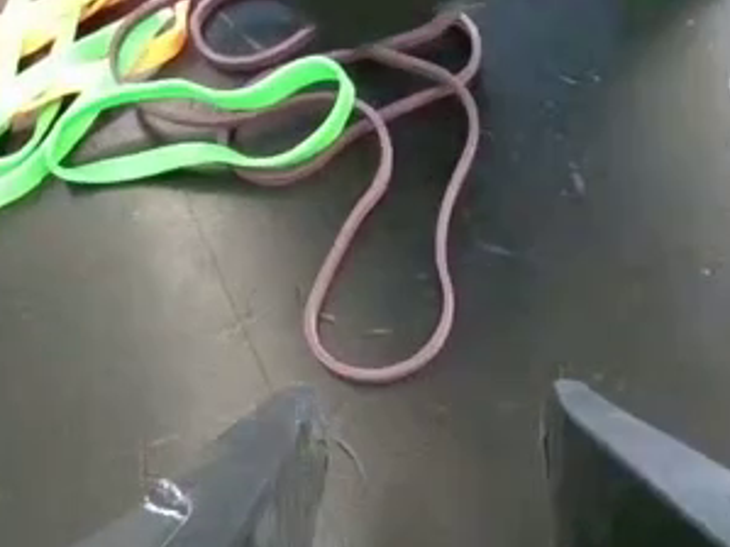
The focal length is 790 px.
From the viewpoint of this photo, the point at x=552, y=101 is nineteen centimetres away.
The depth at the point at x=523, y=387 is sixteen centimetres.
The point at x=74, y=528 lies at roughly fifteen centimetres from the camera.
The straight-line distance between the point at x=365, y=418 and the point at x=84, y=472 is six centimetres.
The point at x=665, y=189 is at a depth of seventeen centimetres.
The point at x=365, y=418 has a depth from the camera of sixteen centimetres.
Along the camera's viewing axis, the point at x=84, y=472 is sixteen centimetres out.
Relative to the camera, the point at x=726, y=130 sits at a depth of eighteen centimetres.
